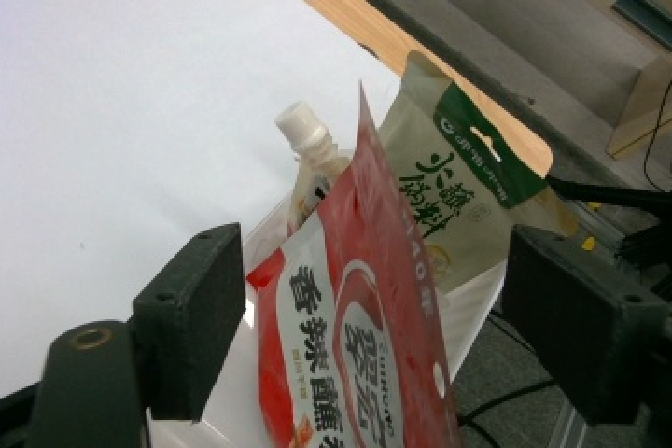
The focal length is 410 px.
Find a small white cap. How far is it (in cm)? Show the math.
Pixel: (303, 127)
Edges: (286, 108), (313, 144)
Apparent size = sqrt((313 - 286)^2 + (144 - 108)^2) = 45 px
Real size: about 2.0 cm
Distance = focal length * real size / apparent size = 410 * 2.0 / 45 = 18.2 cm
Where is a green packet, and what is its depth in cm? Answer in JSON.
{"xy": [473, 191], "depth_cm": 25.2}
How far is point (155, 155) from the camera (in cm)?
32.6
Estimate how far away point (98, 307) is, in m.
0.273
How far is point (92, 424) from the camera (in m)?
0.048
